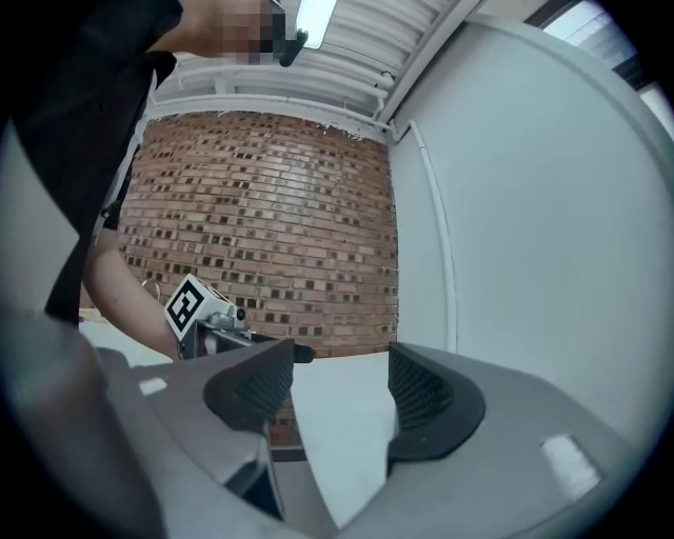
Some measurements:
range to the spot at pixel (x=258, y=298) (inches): 28.7
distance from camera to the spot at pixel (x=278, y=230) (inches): 32.4
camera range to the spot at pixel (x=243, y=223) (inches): 30.2
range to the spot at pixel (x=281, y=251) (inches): 31.9
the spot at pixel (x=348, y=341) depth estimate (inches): 32.9
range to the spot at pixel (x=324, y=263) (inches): 34.4
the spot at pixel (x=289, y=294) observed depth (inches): 30.8
